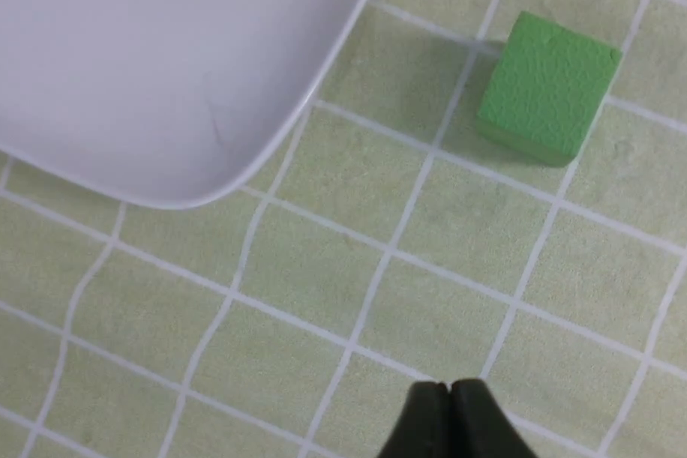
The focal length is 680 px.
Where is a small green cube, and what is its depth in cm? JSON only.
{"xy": [556, 69], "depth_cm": 21.0}
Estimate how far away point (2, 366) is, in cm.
26.2
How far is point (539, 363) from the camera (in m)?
0.246
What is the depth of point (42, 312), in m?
0.260
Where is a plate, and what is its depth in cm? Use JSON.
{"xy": [136, 78], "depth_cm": 25.2}
